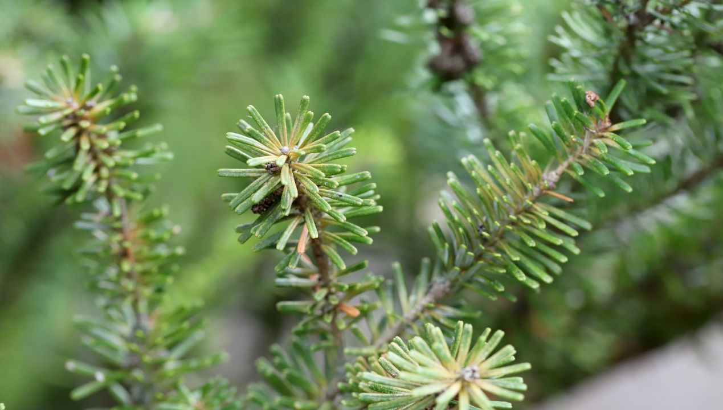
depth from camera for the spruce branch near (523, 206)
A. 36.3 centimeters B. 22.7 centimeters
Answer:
B
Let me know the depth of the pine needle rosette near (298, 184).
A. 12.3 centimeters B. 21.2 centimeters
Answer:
B
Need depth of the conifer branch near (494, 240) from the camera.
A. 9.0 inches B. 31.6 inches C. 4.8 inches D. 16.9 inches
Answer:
A
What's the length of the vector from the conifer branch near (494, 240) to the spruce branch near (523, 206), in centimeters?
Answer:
1.2 centimeters.
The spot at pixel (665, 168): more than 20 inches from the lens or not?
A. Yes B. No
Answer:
B
